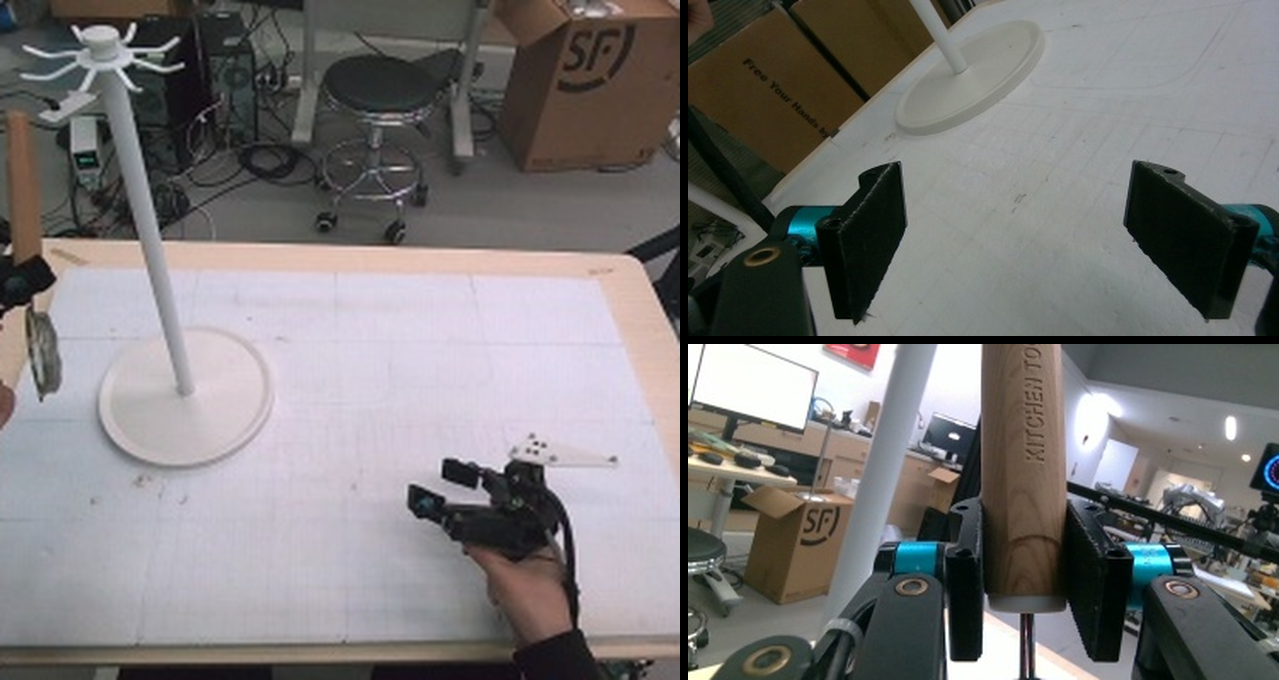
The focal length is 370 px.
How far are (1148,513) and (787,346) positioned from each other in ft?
9.368

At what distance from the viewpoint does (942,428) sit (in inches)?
147.27

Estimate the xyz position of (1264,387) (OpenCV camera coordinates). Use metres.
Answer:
(3.564, -1.577, 4.614)

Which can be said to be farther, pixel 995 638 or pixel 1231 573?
pixel 1231 573

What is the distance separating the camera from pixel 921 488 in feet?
11.210

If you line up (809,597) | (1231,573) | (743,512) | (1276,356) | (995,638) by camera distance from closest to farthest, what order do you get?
(995,638), (809,597), (743,512), (1231,573), (1276,356)

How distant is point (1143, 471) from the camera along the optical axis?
5.411 meters

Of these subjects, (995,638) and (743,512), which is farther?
(743,512)

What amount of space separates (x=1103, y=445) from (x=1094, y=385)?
99.4cm

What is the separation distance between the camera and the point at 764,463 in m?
1.541

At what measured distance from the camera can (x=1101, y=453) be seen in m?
5.450

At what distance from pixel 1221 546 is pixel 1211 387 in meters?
4.824

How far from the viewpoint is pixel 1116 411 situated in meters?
5.580

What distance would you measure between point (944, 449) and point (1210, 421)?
3.765 meters

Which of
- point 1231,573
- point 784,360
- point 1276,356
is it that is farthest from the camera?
point 1276,356

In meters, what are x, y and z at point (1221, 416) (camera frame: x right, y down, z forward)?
(3.227, -1.291, 4.935)

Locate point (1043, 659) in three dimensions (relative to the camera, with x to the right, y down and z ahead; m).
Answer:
(0.121, 0.300, 0.744)

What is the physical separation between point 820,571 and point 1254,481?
1.864 meters

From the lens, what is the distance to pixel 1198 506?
2.809 metres

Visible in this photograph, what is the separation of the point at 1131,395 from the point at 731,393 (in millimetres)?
5230

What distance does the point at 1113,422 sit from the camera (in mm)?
5618

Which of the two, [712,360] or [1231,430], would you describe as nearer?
[712,360]

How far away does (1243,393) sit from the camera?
4.716 metres
